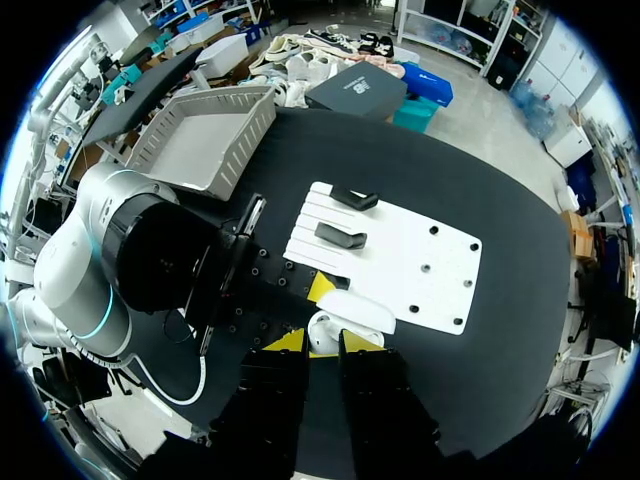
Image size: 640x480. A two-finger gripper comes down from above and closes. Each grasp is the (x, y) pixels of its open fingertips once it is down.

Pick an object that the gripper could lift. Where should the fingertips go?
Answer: [[335, 253], [344, 226]]

